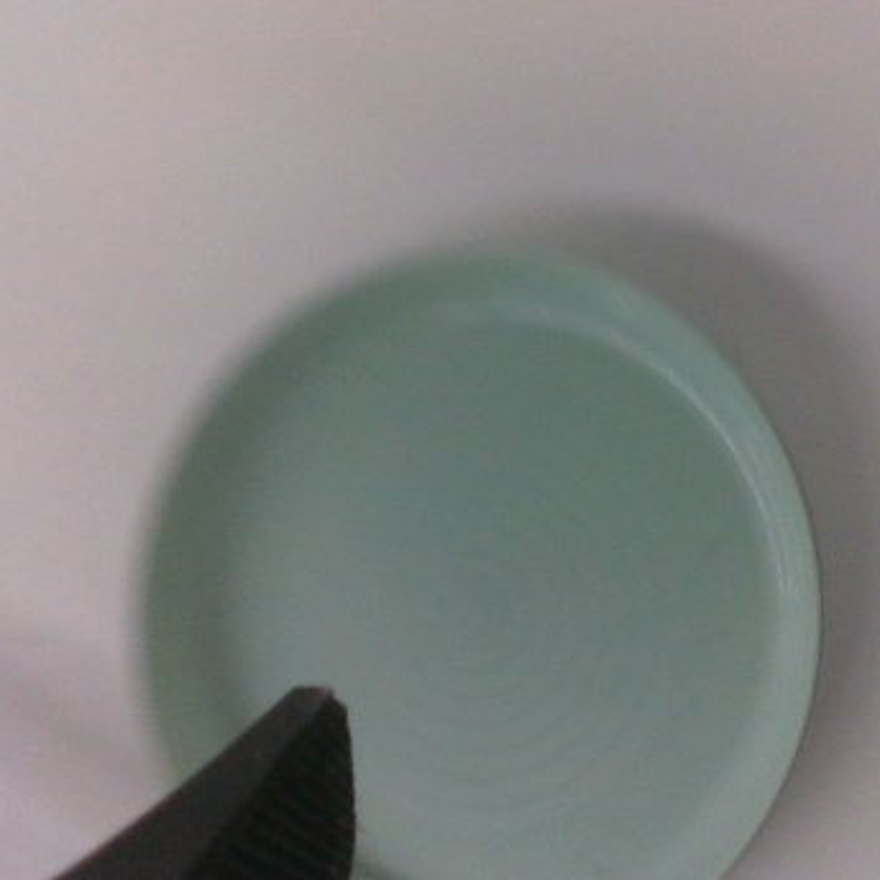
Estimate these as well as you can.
Prompt: Follow the gripper's pointing line: does it get within 4.1 centimeters of the green bowl at (482, 528)? Return a boolean.
Response: false

Prompt: Guess how far the green bowl at (482, 528) is from the lens. (in centimeters)
Response: about 30.7 centimeters

